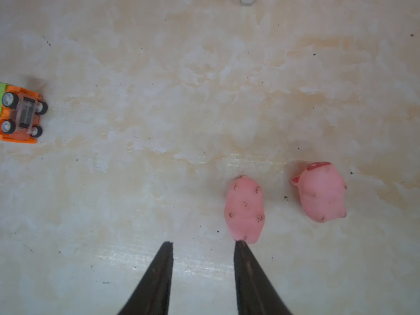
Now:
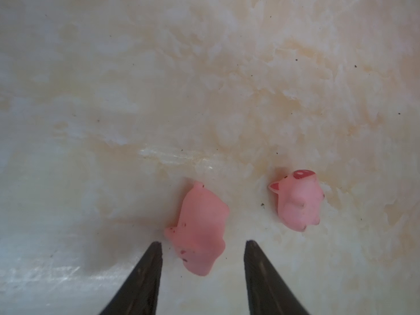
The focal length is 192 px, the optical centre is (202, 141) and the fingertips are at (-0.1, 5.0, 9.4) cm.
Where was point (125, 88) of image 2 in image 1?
[162, 115]
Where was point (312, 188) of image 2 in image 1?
[326, 178]
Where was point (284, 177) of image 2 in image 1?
[303, 170]
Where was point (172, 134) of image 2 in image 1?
[196, 141]
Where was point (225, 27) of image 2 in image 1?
[232, 50]
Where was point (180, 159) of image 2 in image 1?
[203, 159]
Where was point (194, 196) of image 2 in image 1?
[217, 189]
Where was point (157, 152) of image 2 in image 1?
[186, 155]
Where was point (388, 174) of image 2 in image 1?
out of view
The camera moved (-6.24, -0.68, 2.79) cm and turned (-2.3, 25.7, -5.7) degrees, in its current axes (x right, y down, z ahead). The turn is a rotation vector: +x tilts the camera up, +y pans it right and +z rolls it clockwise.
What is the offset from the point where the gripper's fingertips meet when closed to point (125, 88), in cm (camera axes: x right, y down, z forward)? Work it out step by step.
Match in image 1: (162, 115)
Lens distortion: small
Without the rotation = (162, 115) rotated by (2.3, -25.7, 5.7) degrees = (59, 90)
Shift in x = 59 − 125 = -66 px
Pixels from centre = 59 − 202 = -143 px
Depth = (focal length × move right − pixels from centre × move ahead) / shift = (192 × (-6.24) − (-143) × 2.79) / (-66) = (-1198.08 − (-398.97)) / (-66) = -799.11 / (-66) = 12.1 cm
Right of the camera ≈ -4.9 cm
Down from the camera ≈ -3.1 cm
From the fingertips = (right, down, depth) − fingertips = (-4.9, -3.1, 12.1) − (-0.1, 5.0, 9.4) = (-4.8, -8.1, 2.7) cm
If I closed now, would that point be between the fingertips? no
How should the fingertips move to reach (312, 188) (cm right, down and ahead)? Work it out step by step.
Match in image 1: (326, 178)
Lens distortion: small
Without the rotation = (326, 178) rotated by (2.3, -25.7, 5.7) degrees = (223, 171)
Shift in x = 223 − 312 = -89 px
Pixels from centre = 223 − 202 = 21 px
Depth = (focal length × move right − pixels from centre × move ahead) / shift = (192 × (-6.24) − 21 × 2.79) / (-89) = (-1198.08 − 58.59) / (-89) = -1256.67 / (-89) = 14.1 cm
Right of the camera ≈ 8.0 cm
Down from the camera ≈ 3.2 cm
From the fingertips = (right, down, depth) − fingertips = (8.0, 3.2, 14.1) − (-0.1, 5.0, 9.4) = (8.1, -1.8, 4.7) cm
If I closed now, would that point be between the fingertips? no
